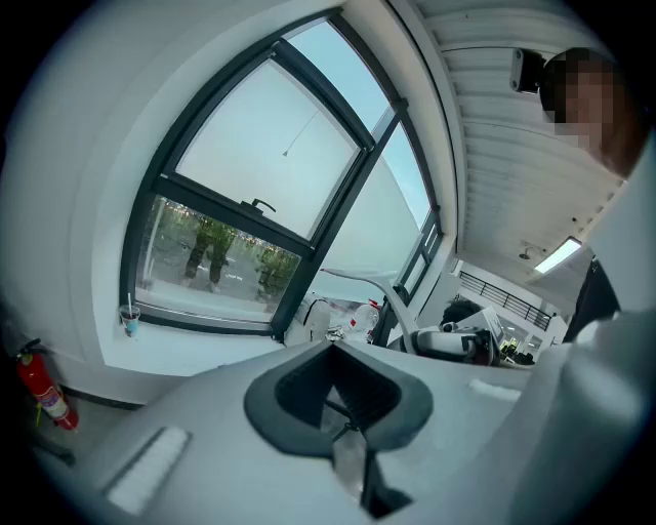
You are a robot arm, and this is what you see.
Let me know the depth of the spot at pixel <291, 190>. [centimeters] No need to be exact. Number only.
82
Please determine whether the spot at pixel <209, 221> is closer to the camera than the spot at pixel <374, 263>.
Yep.
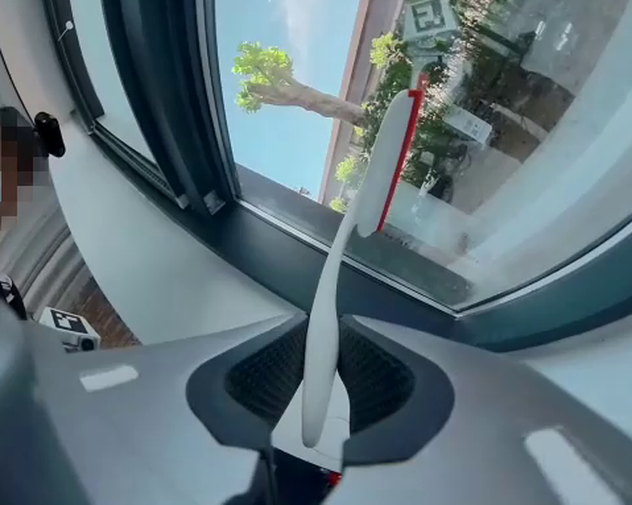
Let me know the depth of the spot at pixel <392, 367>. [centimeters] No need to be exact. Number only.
7
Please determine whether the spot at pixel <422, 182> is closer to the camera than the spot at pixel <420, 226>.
Yep.
